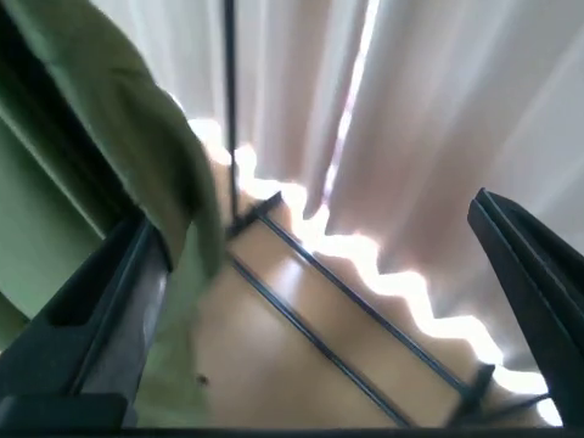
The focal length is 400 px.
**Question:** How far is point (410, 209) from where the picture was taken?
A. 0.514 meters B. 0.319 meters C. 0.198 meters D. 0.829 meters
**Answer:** D.

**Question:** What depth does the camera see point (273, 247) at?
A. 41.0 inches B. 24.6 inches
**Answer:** A.

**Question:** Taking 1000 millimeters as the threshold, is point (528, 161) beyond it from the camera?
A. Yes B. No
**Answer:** B.

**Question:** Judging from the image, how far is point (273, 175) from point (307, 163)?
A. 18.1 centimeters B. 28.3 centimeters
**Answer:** A.

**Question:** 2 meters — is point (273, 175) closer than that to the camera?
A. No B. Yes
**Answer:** B.

